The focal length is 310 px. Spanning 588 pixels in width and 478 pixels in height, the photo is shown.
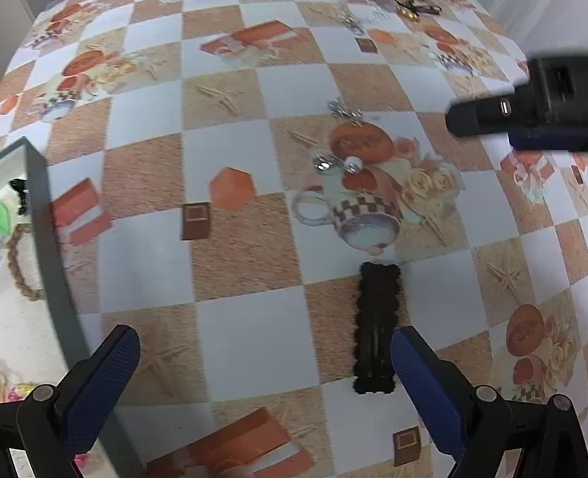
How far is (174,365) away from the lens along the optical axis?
0.535 feet

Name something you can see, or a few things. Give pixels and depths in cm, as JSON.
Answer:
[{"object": "black hair clip", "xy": [377, 328], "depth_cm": 17.5}, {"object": "checked tablecloth", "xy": [242, 108], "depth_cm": 22.5}, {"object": "tray", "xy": [49, 248], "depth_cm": 15.9}]

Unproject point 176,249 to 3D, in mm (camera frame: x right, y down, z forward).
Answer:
(-75, 7, 186)

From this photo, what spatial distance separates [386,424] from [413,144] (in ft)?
0.683

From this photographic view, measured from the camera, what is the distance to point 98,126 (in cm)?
21.0

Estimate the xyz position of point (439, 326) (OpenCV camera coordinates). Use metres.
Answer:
(0.100, 0.058, 0.187)

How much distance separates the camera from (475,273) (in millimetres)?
202

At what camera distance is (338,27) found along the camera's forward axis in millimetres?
276

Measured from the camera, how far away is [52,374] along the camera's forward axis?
0.143 metres

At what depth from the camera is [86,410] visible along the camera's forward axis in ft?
0.202

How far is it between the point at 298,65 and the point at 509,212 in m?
0.229

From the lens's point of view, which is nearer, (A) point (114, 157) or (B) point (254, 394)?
(B) point (254, 394)

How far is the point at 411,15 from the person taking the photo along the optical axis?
30.5cm

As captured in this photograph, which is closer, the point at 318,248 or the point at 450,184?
the point at 318,248

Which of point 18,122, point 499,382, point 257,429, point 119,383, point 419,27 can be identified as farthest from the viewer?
point 419,27

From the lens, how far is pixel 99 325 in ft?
0.537

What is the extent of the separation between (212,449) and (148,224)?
0.150m

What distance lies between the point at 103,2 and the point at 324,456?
55.4 cm
